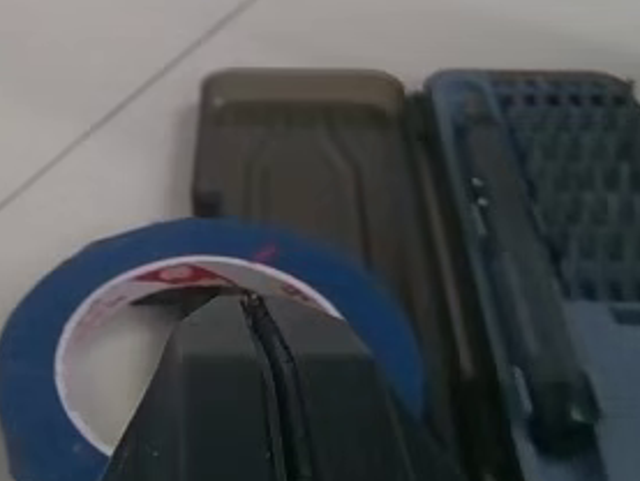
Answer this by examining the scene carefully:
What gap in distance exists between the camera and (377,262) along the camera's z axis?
11.50 inches

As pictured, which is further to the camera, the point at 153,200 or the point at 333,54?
the point at 333,54

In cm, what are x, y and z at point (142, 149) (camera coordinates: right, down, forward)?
(-6.8, -3.5, 34.3)

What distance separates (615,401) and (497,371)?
0.030 meters

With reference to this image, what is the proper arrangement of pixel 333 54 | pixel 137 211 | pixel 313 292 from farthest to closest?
pixel 333 54 > pixel 137 211 > pixel 313 292

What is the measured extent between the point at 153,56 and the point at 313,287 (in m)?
0.176

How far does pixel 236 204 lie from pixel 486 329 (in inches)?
3.66

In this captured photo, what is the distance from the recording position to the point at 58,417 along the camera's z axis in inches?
8.50

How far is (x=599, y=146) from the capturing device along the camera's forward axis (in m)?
0.328

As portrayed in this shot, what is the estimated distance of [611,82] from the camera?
36.0 centimetres

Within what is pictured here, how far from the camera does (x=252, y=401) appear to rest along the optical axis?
71 millimetres

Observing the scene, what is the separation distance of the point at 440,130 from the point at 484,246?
0.062m

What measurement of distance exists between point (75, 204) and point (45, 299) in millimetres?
76

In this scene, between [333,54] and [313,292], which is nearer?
[313,292]

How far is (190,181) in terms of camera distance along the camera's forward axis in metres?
0.331

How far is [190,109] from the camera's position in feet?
1.190

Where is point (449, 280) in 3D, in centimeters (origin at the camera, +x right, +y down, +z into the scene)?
(3.8, 1.2, 28.6)

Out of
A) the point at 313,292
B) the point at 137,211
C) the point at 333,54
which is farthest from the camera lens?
the point at 333,54

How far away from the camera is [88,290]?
249 mm

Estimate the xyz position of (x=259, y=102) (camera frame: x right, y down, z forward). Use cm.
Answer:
(-2.3, -5.2, 34.9)

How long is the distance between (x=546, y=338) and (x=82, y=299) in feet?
0.408

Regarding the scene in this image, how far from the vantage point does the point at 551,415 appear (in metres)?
0.235

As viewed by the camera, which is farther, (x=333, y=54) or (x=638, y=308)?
(x=333, y=54)
